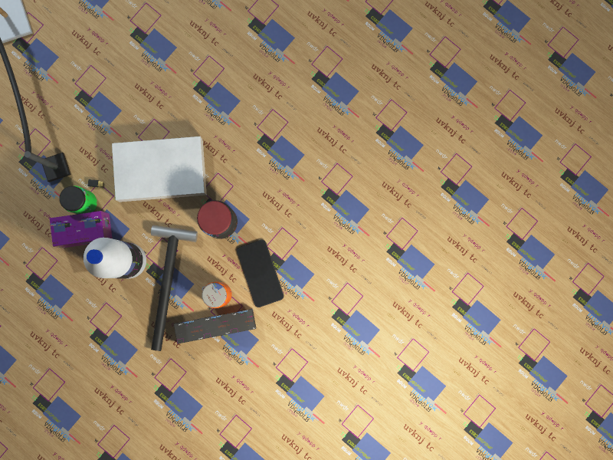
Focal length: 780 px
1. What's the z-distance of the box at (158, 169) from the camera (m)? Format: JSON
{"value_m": 1.88}
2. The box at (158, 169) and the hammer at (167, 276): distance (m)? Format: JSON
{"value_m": 0.26}
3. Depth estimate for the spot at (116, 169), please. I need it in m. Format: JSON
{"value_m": 1.88}
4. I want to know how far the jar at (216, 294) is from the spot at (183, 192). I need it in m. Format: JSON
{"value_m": 0.27}
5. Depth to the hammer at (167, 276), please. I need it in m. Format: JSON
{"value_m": 1.88}
